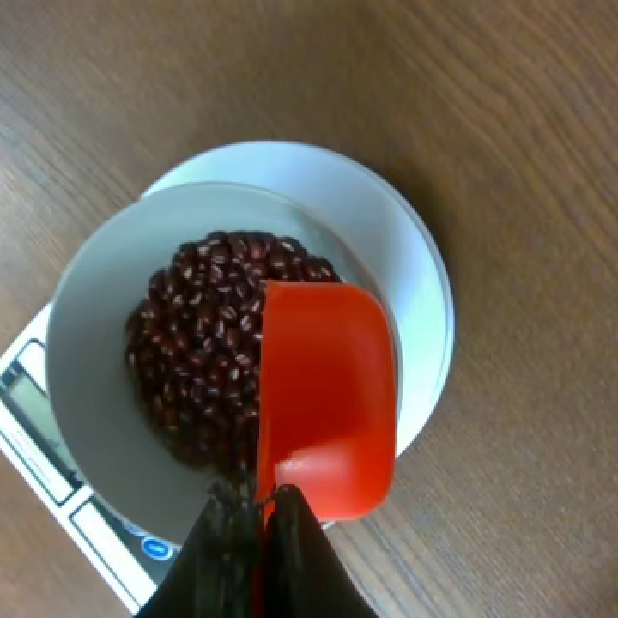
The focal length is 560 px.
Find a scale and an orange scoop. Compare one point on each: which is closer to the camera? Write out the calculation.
Scale: pixel (311, 174), depth ~ 21.3 cm
Orange scoop: pixel (327, 354), depth ~ 11.7 cm
Comparison: 11.7 < 21.3
Answer: orange scoop
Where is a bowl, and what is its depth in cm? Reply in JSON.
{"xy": [146, 486], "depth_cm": 20.3}
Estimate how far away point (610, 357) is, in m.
0.228
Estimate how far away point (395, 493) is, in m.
0.251
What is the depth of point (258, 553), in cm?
7.3
